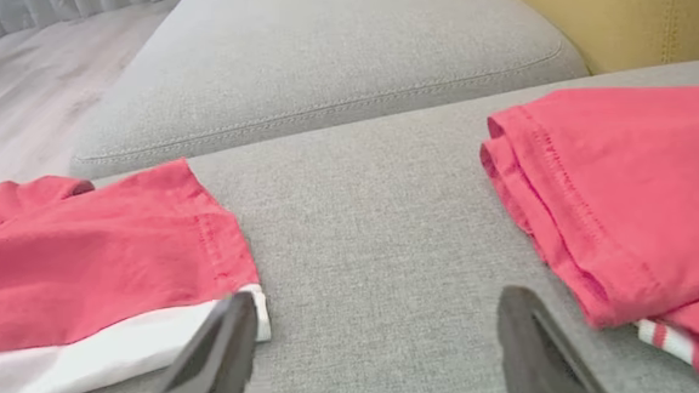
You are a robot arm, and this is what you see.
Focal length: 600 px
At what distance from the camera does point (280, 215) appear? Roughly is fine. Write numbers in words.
Thirty-one centimetres
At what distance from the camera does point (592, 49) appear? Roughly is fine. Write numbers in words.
Sixty-three centimetres
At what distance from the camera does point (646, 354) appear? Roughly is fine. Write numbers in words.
Nineteen centimetres
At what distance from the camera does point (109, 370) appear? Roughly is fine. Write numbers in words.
Twenty-two centimetres
